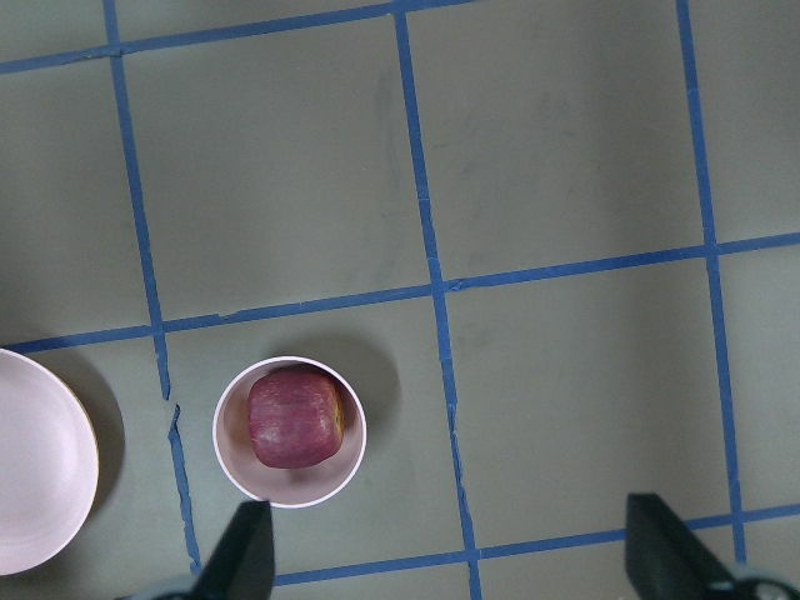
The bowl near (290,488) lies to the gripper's left.
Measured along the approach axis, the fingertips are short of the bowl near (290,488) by 313 mm.
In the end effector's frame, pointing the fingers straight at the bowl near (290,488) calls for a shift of 108 mm left and 132 mm down.
